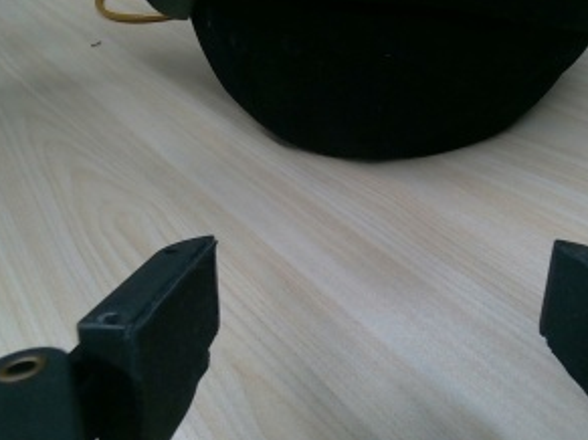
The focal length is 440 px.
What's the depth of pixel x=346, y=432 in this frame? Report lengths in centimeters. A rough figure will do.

12 cm.

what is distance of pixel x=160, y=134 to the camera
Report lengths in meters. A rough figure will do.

0.25 m.

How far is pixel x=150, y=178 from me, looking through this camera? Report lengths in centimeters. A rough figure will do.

23 cm.

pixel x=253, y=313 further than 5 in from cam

Yes.

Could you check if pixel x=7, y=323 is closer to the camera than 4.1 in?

No.

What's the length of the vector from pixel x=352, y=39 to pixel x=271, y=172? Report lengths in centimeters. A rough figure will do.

7 cm.

